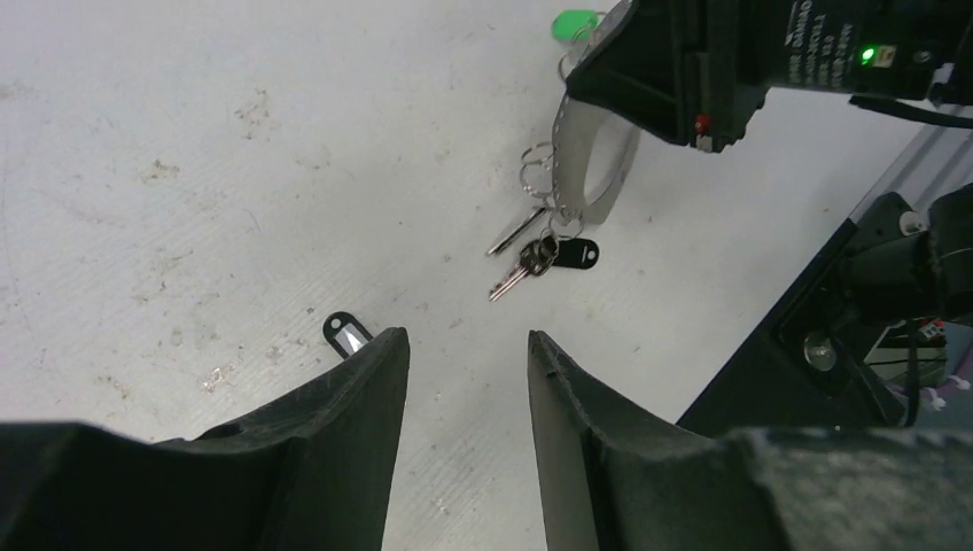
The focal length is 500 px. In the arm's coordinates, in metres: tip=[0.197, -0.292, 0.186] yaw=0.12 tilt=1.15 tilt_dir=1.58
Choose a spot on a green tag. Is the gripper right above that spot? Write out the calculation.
Green tag: at (576, 25)
Where the gripper would land: (409, 374)
Error right in the image ~ 0.120 m
Error up in the image ~ 0.279 m
Image right, in the arm's axes = (cos(yaw), sin(yaw)) = (cos(0.12), sin(0.12)) = (0.993, 0.120)
Image up, in the arm's axes = (-sin(yaw), cos(yaw)) = (-0.120, 0.993)
Move = error right * image right + error up * image up = 0.120 * (0.993, 0.120) + 0.279 * (-0.120, 0.993) = (0.086, 0.291) m
New position = tip + move = (0.197, -0.292) + (0.086, 0.291) = (0.283, -0.001) m
Length of the move = sqrt(0.086**2 + 0.291**2) = 0.303 m
Lined up (within 0.02 m)? 0.303 >= 0.02, so no
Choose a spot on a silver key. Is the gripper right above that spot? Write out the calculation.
Silver key: at (508, 238)
Where the gripper would land: (409, 374)
Error right in the image ~ 0.065 m
Error up in the image ~ 0.096 m
Image right, in the arm's axes = (cos(yaw), sin(yaw)) = (cos(0.12), sin(0.12)) = (0.993, 0.120)
Image up, in the arm's axes = (-sin(yaw), cos(yaw)) = (-0.120, 0.993)
Move = error right * image right + error up * image up = 0.065 * (0.993, 0.120) + 0.096 * (-0.120, 0.993) = (0.053, 0.103) m
New position = tip + move = (0.197, -0.292) + (0.053, 0.103) = (0.250, -0.189) m
Length of the move = sqrt(0.053**2 + 0.103**2) = 0.116 m
Lined up (within 0.02 m)? 0.116 >= 0.02, so no
